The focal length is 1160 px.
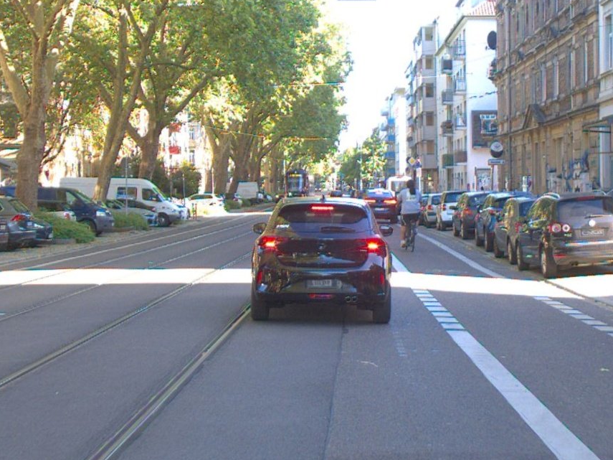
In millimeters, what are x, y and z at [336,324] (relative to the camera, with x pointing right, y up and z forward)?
(355, -1044, 13450)

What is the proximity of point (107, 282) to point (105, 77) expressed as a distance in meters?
40.2

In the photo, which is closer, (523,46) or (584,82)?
(584,82)

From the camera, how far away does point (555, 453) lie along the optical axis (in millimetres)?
6867

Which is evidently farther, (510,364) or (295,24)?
(295,24)

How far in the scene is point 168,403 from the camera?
28.3 feet

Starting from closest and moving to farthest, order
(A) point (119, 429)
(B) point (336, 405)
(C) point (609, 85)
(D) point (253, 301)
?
(A) point (119, 429), (B) point (336, 405), (D) point (253, 301), (C) point (609, 85)

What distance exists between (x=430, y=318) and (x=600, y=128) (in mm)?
32292

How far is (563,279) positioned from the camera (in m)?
21.7

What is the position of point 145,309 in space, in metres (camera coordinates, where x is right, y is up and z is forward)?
(-2.13, -1.00, 15.53)

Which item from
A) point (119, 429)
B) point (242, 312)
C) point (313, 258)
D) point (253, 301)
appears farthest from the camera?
point (253, 301)

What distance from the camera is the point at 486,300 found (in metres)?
17.0

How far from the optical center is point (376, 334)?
12706mm

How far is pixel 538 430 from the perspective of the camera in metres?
7.55

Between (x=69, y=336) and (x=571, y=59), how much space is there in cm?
4229

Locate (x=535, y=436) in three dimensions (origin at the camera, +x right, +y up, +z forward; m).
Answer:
(1.46, -1.26, 7.39)

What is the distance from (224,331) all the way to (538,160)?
1882 inches

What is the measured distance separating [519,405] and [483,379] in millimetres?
1180

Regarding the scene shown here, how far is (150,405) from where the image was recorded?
8.43m

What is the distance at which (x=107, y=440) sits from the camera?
728 centimetres

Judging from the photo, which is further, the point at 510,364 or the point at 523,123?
the point at 523,123

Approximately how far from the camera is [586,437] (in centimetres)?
737

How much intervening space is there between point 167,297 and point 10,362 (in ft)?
21.7
